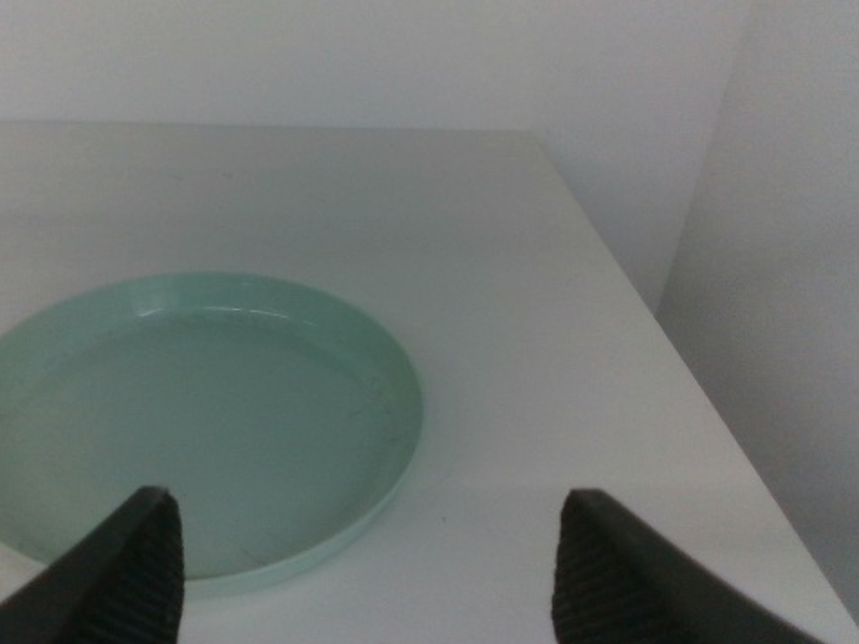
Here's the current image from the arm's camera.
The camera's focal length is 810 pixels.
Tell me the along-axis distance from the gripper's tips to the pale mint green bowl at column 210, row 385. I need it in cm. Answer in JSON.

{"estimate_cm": 22.9}

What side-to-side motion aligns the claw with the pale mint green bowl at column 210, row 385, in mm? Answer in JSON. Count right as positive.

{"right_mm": -60}

